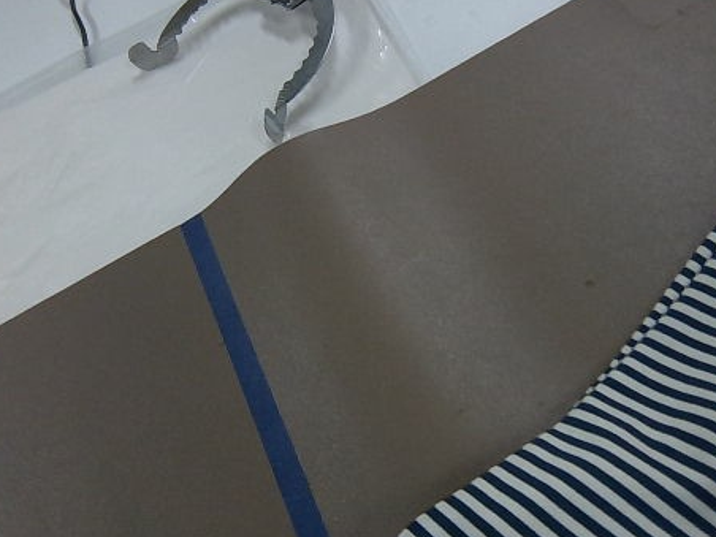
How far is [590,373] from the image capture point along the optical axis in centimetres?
23.6

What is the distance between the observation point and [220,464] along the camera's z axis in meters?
0.261

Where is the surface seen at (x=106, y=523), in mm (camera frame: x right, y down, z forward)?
(-88, 89, 265)

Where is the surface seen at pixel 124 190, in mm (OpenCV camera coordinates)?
(-149, -50, 485)

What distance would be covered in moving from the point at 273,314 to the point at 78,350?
0.084m

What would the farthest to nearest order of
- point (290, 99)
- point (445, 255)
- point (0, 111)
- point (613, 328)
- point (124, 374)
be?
point (0, 111)
point (290, 99)
point (124, 374)
point (445, 255)
point (613, 328)

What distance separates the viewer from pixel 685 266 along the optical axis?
0.240m

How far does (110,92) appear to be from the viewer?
1.745 feet

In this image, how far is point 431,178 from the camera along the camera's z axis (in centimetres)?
28.7

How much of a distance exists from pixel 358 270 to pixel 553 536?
0.117m

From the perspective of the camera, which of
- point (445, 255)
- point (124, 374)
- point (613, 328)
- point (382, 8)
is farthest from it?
point (382, 8)

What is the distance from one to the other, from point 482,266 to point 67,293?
0.175 metres

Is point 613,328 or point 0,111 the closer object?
point 613,328

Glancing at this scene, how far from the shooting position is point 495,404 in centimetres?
24.1

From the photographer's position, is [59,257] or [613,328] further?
[59,257]

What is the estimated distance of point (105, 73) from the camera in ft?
1.782

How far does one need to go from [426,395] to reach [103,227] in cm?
29.9

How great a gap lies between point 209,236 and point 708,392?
0.645ft

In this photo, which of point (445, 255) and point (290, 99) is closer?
point (445, 255)

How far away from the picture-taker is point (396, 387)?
0.832 feet

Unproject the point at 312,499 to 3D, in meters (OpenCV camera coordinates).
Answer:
(-0.015, 0.077, 0.246)

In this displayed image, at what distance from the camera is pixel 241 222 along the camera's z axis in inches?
12.03

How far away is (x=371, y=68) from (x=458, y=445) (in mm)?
298
